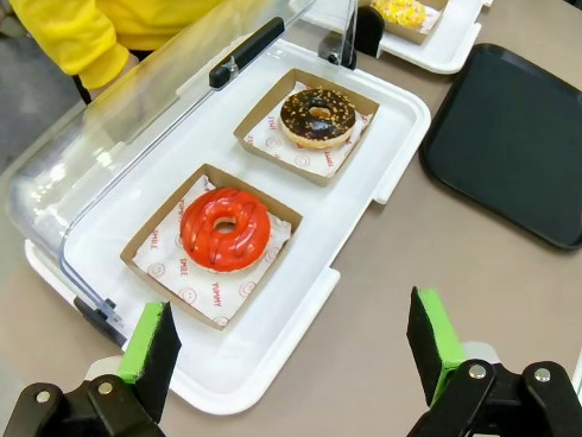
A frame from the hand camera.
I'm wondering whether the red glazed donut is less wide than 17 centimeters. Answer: yes
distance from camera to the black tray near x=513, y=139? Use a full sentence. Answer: The black tray near x=513, y=139 appears at a camera distance of 54 centimeters.
